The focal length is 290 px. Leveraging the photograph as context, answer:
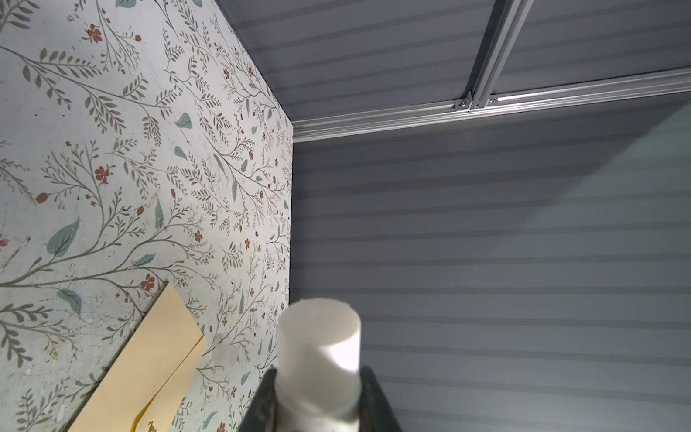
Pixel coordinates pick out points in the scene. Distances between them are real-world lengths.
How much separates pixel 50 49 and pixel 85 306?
0.609 feet

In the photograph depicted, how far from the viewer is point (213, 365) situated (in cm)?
37.5

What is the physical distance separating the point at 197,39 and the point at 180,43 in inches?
1.54

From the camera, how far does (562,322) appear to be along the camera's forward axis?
0.610 m

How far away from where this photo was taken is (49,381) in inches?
7.36

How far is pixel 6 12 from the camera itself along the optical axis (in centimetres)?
17.4

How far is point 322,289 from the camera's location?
69.7 centimetres

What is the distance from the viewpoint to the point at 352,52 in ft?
1.889

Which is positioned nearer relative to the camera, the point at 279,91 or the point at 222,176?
the point at 222,176

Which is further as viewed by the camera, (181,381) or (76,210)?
(181,381)

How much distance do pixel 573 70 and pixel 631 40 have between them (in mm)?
86

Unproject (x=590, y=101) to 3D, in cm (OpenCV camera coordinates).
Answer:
(52.8, -23.3, 69.9)

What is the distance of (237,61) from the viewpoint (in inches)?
18.92

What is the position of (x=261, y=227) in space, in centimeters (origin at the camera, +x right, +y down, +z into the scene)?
(-16.0, 2.0, 53.9)

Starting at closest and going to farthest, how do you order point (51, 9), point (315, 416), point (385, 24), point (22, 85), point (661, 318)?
point (315, 416)
point (22, 85)
point (51, 9)
point (385, 24)
point (661, 318)

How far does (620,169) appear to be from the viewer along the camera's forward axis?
0.663 meters

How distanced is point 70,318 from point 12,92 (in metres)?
0.154

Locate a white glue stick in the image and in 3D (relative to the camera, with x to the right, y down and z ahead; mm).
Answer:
(319, 341), at (-7, 29, 72)
